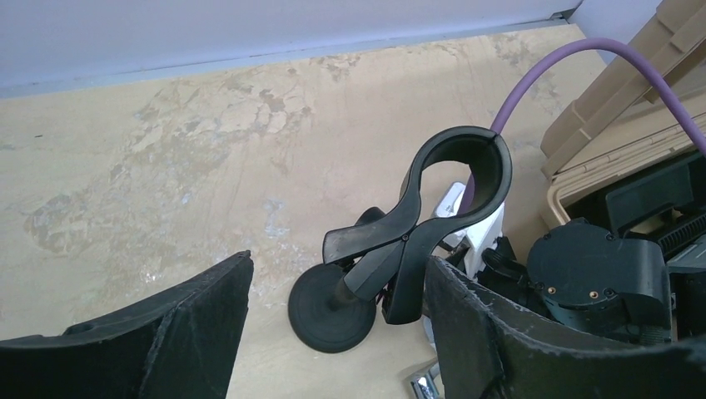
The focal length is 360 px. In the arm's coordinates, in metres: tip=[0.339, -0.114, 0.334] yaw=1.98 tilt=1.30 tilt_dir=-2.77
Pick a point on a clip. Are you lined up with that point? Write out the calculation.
Clip: at (456, 139)
Going straight down, the gripper lands at: (338, 262)
Error right in the picture ≈ 0.050 m
Error up in the picture ≈ 0.055 m
Picture right, in the arm's axes = (cos(yaw), sin(yaw)) = (cos(1.98), sin(1.98)) = (-0.398, 0.917)
Picture up, in the arm's axes = (-sin(yaw), cos(yaw)) = (-0.917, -0.398)
Move = error right × picture right + error up × picture up = 0.050 × (-0.398, 0.917) + 0.055 × (-0.917, -0.398) = (-0.070, 0.024) m
Goal = tip + move = (0.339, -0.114) + (-0.070, 0.024) = (0.269, -0.090) m
Distance to move = √((-0.070)² + 0.024²) = 0.074 m
Lined up (within 0.02 m)? 0.074 ≥ 0.02, so no
